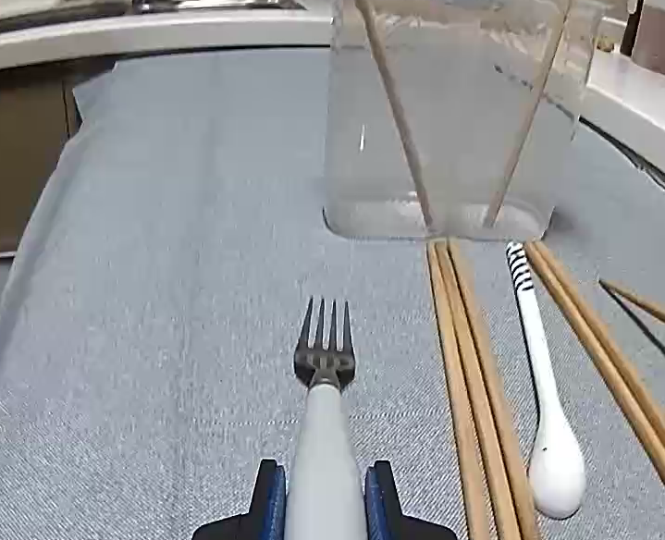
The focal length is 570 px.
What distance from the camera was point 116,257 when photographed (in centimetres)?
29.1

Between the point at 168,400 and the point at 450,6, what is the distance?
0.731 feet

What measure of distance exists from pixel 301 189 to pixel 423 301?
0.441ft

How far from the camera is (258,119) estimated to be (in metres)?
0.49

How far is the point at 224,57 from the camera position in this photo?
2.270 feet

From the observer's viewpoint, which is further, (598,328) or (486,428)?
(598,328)

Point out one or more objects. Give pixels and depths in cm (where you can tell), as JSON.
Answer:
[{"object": "clear container", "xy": [451, 104]}, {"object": "fork", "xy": [324, 472]}, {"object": "grey mat", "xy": [161, 288], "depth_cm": 27.1}]

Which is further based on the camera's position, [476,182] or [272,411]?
[476,182]

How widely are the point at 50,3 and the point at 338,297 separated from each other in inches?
48.20

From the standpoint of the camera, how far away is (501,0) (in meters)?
0.25

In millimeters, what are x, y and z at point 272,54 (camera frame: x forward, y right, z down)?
(717, -79, -290)

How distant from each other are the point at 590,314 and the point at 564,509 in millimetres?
129

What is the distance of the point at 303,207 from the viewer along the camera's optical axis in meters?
0.35

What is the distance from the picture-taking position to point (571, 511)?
0.17 meters

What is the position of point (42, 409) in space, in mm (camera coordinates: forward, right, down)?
(198, -115, 52)

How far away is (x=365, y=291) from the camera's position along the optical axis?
281mm

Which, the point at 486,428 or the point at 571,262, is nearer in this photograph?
the point at 486,428

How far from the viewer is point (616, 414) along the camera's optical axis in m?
0.22
